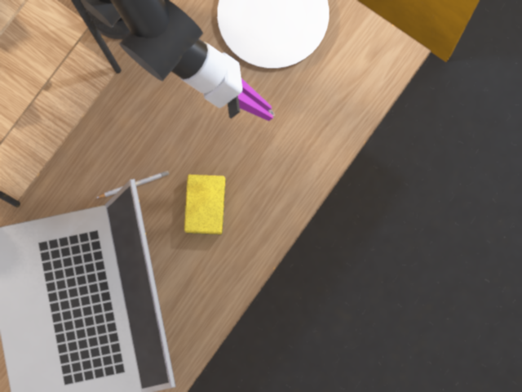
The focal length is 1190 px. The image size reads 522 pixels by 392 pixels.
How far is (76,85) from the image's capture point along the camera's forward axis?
2231 mm

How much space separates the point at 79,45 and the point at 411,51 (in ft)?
2.04

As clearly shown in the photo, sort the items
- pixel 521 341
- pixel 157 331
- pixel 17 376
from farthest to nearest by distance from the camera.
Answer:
pixel 521 341
pixel 17 376
pixel 157 331

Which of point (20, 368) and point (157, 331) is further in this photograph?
point (20, 368)

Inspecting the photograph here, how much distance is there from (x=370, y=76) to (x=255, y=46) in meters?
0.22

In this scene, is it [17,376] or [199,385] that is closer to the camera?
[17,376]

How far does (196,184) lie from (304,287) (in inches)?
27.43

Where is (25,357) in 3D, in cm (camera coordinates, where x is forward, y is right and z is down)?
(216.4, -42.6, 29.2)

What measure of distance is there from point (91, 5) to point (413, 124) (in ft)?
3.33

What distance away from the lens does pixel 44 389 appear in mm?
2155

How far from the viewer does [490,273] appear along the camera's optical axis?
2.79 metres

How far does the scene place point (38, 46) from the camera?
1.93 meters

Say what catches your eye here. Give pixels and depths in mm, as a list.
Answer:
- laptop (82,302): 2174 mm

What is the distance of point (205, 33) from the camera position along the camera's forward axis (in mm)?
2250

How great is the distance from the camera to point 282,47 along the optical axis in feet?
7.33

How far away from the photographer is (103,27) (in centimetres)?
222.1

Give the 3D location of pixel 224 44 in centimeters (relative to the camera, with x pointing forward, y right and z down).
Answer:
(224.6, -6.8, -28.4)

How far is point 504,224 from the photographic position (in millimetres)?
2808
